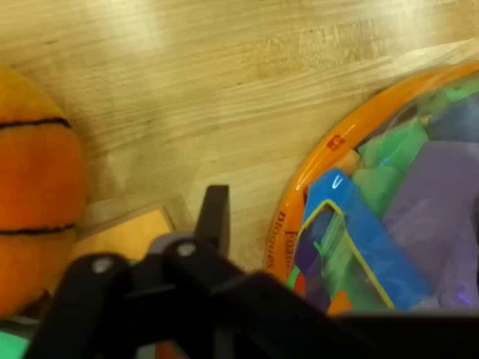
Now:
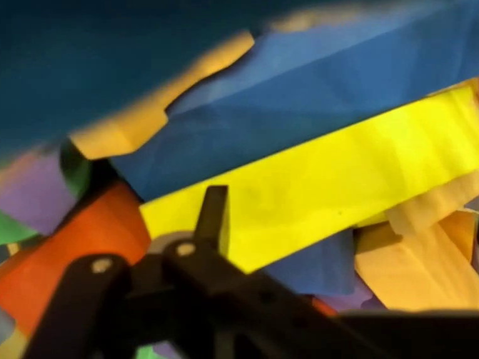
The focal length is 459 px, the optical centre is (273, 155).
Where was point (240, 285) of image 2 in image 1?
on the gripper
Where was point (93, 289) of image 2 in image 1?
on the gripper
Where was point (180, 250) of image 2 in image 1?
on the gripper
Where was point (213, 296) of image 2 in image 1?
on the gripper
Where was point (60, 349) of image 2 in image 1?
on the gripper
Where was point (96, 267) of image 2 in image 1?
on the gripper
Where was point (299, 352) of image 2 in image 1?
on the gripper
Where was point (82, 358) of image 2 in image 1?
on the gripper
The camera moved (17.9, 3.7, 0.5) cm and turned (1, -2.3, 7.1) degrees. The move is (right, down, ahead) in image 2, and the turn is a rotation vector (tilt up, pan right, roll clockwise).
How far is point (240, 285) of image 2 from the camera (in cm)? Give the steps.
Match in image 1: it moves with the camera, so can't triangulate
Depth by eye: about 9.2 cm
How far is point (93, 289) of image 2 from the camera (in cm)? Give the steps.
Match in image 1: it moves with the camera, so can't triangulate
Depth by eye: about 9.7 cm
